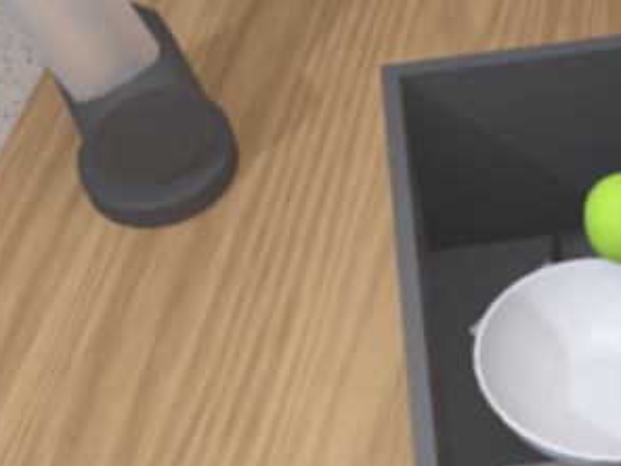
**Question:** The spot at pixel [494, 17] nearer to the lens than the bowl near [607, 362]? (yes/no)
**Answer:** no

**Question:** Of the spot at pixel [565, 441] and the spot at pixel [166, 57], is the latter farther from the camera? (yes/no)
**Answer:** yes

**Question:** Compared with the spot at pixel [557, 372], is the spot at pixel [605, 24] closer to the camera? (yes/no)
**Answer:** no

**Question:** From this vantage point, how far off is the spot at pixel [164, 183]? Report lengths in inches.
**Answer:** approx. 44.7 inches

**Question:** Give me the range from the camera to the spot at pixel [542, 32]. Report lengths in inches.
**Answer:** approx. 47.9 inches

